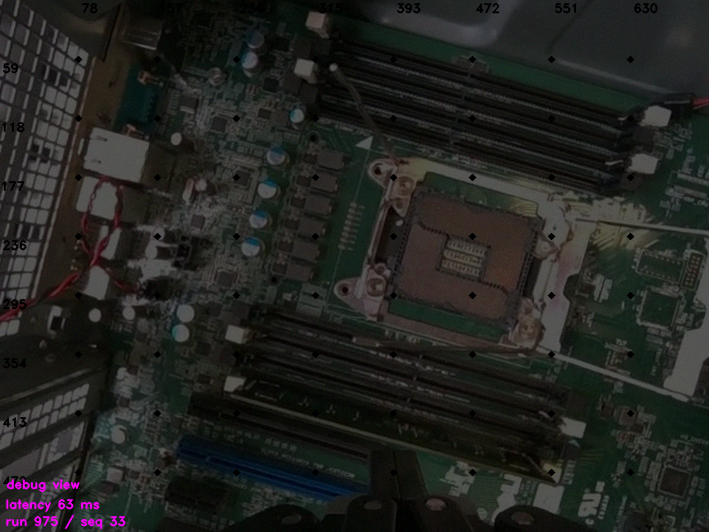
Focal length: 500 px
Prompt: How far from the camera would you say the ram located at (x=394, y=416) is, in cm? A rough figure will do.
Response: 22 cm

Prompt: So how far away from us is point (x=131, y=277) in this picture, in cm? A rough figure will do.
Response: 23 cm

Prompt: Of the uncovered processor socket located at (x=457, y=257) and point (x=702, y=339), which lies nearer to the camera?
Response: point (x=702, y=339)

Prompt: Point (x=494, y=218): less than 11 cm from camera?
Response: no

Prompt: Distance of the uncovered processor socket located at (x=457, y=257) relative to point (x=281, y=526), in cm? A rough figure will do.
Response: 15 cm

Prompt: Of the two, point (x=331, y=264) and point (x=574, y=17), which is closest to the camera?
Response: point (x=574, y=17)

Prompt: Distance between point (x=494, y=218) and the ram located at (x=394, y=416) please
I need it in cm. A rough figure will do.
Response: 10 cm

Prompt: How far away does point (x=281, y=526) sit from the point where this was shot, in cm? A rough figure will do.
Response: 9 cm

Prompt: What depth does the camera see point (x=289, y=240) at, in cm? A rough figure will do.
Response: 23 cm

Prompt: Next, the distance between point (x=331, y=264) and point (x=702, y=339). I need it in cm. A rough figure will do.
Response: 15 cm

